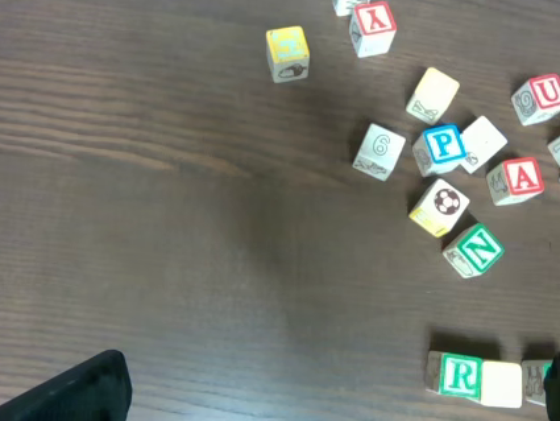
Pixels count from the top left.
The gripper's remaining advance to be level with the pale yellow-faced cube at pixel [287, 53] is 11.6 in.
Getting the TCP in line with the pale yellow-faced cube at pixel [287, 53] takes 1.4 in to the left and 1.8 in up.
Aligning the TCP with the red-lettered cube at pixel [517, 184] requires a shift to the right.
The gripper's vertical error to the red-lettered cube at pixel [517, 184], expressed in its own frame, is 1.8 in down.
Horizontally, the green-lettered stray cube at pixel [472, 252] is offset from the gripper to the right.
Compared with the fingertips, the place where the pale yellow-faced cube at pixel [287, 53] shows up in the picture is higher.
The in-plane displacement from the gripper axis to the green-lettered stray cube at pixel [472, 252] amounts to 4.1 in to the right and 3.4 in down.
